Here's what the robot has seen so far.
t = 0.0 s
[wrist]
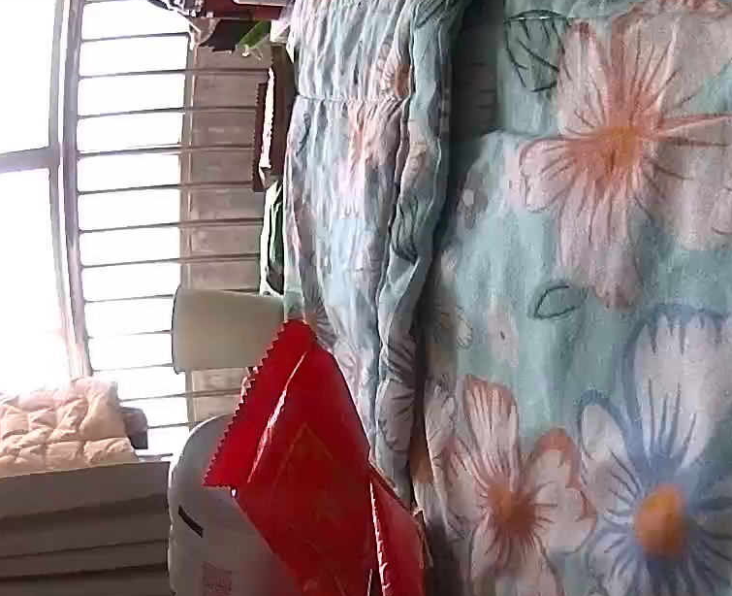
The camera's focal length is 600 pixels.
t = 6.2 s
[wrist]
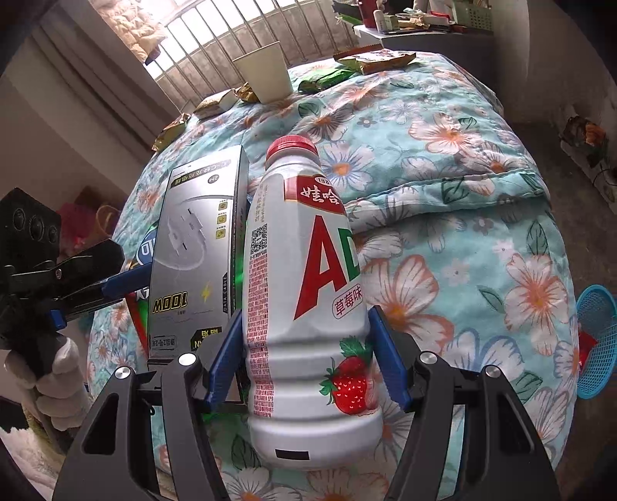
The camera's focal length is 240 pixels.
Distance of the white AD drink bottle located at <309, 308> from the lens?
Maybe 0.09 m.

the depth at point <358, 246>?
Somewhere near 0.16 m.

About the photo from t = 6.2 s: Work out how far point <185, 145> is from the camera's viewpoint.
Roughly 0.33 m from the viewpoint.

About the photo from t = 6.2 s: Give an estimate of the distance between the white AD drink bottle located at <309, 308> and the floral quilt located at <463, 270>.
About 0.11 m.

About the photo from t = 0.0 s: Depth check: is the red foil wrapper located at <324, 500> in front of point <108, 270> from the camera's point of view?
yes

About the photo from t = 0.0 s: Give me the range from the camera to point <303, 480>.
0.14 m from the camera.

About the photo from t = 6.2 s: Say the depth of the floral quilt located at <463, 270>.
It's roughly 0.13 m from the lens.

